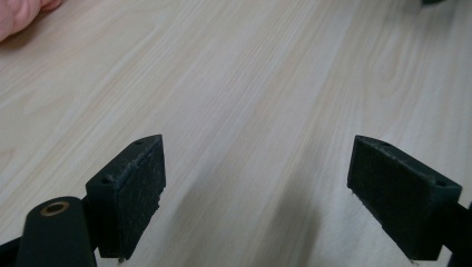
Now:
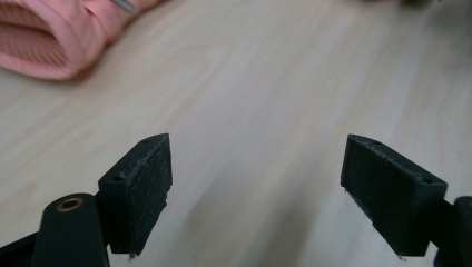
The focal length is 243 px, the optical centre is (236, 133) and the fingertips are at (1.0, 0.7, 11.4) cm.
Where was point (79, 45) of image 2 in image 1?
[7, 4]
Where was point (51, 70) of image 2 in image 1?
out of view
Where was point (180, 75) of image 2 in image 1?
[124, 37]
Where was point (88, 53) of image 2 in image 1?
[19, 15]
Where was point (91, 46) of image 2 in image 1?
[23, 6]
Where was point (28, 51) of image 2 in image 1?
out of view
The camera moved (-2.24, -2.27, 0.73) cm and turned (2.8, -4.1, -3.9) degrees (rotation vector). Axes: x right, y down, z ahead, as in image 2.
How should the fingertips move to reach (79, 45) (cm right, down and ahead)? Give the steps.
Match in image 1: (7, 4)
Lens distortion: small
With the camera's turn undone = (7, 4) rotated by (-2.8, 4.1, 3.9) degrees = (51, 13)
Shift in y = 13 - 45 = -32 px
Pixels from centre = 13 - 133 = -120 px
Depth = (focal length * move down - pixels from centre * move ahead) / shift = (243 * (-2.27) - (-120) * 0.73) / (-32) = (-551.61 - (-87.6)) / (-32) = -464.01 / (-32) = 14.5 cm
Right of the camera: about -9.5 cm
Down from the camera: about -5.4 cm
Offset = (right, down, depth) - fingertips = (-9.5, -5.4, 14.5) - (1.0, 0.7, 11.4) = (-10.5, -6.1, 3.1) cm
Would the fingertips close on that exact spot? no
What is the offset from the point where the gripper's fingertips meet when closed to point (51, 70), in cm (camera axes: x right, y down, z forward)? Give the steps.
Match in image 1: out of view, so can't triangulate
Depth by eye: about 15.2 cm
Right of the camera = (x - centre x) * depth / focal length = (51 - 236) * 15.2 / 243 = -11.6 cm
Down from the camera = (y - centre y) * depth / focal length = (70 - 133) * 15.2 / 243 = -3.9 cm
Offset = (right, down, depth) - fingertips = (-11.6, -3.9, 15.2) - (1.0, 0.7, 11.4) = (-12.6, -4.6, 3.8) cm
Would the fingertips close on that exact spot? no
